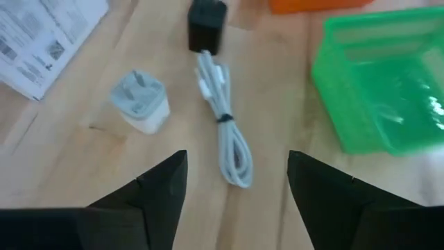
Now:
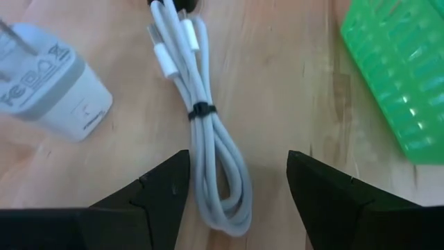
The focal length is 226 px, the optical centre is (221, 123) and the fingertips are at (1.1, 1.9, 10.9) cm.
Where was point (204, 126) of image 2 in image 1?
[226, 128]
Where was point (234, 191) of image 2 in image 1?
[243, 164]
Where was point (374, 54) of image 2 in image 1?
[330, 88]
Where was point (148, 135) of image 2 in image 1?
[191, 131]
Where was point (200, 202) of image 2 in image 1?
[224, 170]
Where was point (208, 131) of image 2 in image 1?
[228, 130]
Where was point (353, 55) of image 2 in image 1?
[318, 87]
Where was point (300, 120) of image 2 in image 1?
[283, 126]
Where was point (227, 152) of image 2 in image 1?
[239, 142]
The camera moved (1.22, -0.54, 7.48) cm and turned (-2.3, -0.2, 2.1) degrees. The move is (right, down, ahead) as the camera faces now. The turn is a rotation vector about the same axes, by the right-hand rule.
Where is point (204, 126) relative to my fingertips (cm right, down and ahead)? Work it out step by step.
Same point in image 1: (226, 128)
Lens distortion: small
Without the rotation = (226, 128) rotated by (2.3, 0.2, -2.1) degrees = (227, 119)
Shift in x = 227 - 204 = 23 px
Pixels from centre = 227 - 221 = 6 px
Depth = (focal length · move right - pixels from centre · move ahead) / shift = (226 · 1.22 - 6 · 7.48) / 23 = (275.72 - 44.88) / 23 = 230.84 / 23 = 10.0 cm
Right of the camera = (x - centre x) · depth / focal length = (204 - 221) · 10.0 / 226 = -0.8 cm
Down from the camera = (y - centre y) · depth / focal length = (126 - 123) · 10.0 / 226 = 0.1 cm
Offset = (right, down, depth) - fingertips = (-0.8, 0.1, 10.0) - (1.1, 1.9, 10.9) = (-1.9, -1.8, -0.9) cm
Between the fingers? no
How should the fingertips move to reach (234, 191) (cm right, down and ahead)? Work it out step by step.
Same point in image 1: (243, 164)
Lens distortion: small
Without the rotation = (243, 164) rotated by (2.3, 0.2, -2.1) degrees = (245, 154)
Shift in y = 154 - 191 = -37 px
Pixels from centre = 154 - 123 = 31 px
Depth = (focal length · move down - pixels from centre · move ahead) / shift = (226 · (-0.54) - 31 · 7.48) / (-37) = (-122.04 - 231.88) / (-37) = -353.92 / (-37) = 9.6 cm
Right of the camera = (x - centre x) · depth / focal length = (234 - 221) · 9.6 / 226 = 0.6 cm
Down from the camera = (y - centre y) · depth / focal length = (191 - 123) · 9.6 / 226 = 2.9 cm
Offset = (right, down, depth) - fingertips = (0.6, 2.9, 9.6) - (1.1, 1.9, 10.9) = (-0.5, 1.0, -1.3) cm
Between the fingers? yes
